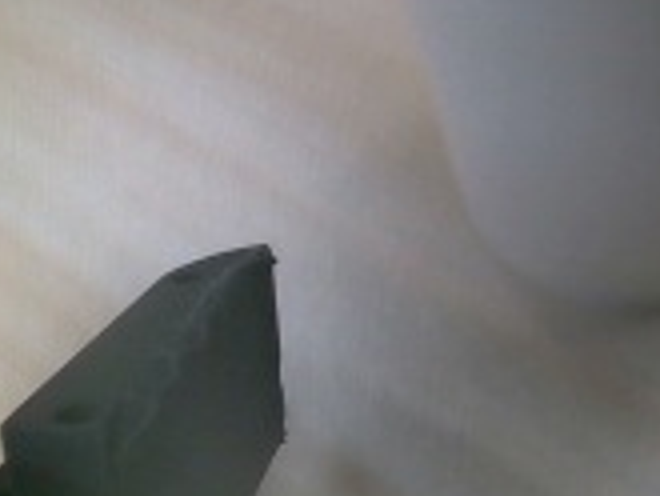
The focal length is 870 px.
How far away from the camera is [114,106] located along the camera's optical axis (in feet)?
0.53

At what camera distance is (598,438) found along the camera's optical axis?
11.9 cm

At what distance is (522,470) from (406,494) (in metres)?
0.02

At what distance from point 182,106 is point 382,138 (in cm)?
3.5

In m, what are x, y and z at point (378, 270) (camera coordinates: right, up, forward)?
(0.008, -0.003, 0.139)

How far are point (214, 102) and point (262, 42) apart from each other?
0.02m

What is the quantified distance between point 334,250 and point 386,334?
0.056ft

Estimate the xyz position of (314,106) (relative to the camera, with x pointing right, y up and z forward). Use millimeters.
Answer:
(-2, 25, 157)

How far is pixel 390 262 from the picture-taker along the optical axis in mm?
139

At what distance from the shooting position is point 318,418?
0.13m

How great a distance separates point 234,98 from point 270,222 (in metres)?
0.03

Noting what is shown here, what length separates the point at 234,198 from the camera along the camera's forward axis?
0.15 m

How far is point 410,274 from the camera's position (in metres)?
0.14

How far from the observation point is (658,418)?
0.12 meters

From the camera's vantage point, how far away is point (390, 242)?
14.1 cm

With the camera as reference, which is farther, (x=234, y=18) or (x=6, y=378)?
(x=234, y=18)

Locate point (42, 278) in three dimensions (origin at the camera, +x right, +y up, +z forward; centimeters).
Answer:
(-4.3, -0.5, 14.7)

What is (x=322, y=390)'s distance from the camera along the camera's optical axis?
0.426ft
